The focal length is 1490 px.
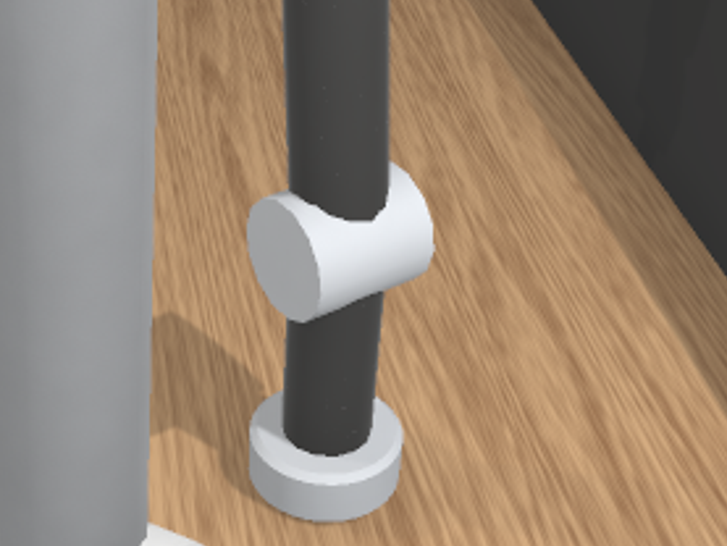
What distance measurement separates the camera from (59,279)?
0.47 m

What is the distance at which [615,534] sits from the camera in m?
0.82

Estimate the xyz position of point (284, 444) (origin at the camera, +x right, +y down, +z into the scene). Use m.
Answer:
(-0.043, 0.093, 0.810)

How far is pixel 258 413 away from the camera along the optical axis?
2.724 ft

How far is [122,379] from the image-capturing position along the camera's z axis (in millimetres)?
507

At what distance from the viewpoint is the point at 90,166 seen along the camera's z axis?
0.45 m

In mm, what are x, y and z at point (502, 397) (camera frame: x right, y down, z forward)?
(84, 75, 910)

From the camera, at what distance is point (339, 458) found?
805mm

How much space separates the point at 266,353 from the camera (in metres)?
0.93

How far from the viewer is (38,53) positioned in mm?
431

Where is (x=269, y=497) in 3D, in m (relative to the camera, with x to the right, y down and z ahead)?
(-0.052, 0.123, 0.815)

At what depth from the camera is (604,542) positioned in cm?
81.7
